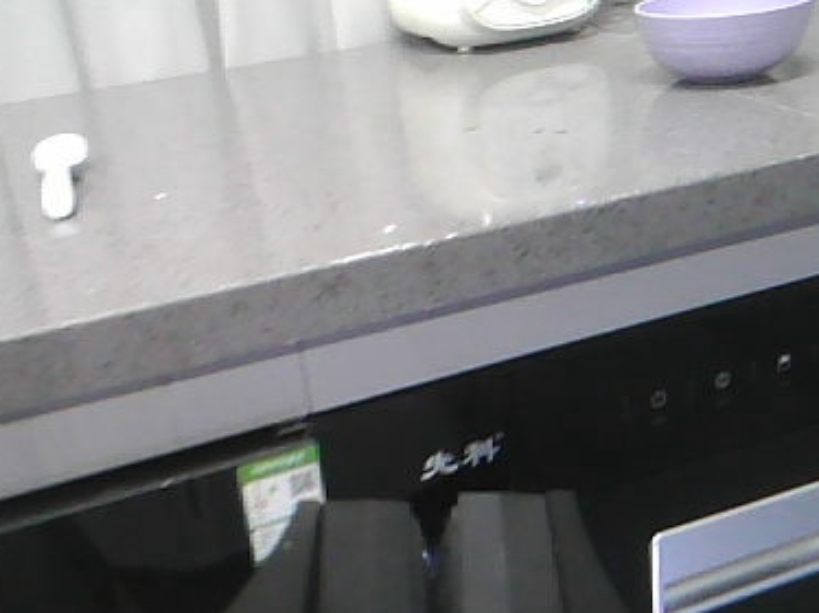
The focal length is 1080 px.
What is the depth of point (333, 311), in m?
0.59
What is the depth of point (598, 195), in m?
0.63
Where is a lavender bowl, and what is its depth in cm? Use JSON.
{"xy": [717, 31], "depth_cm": 79.5}
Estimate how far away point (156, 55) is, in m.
1.14
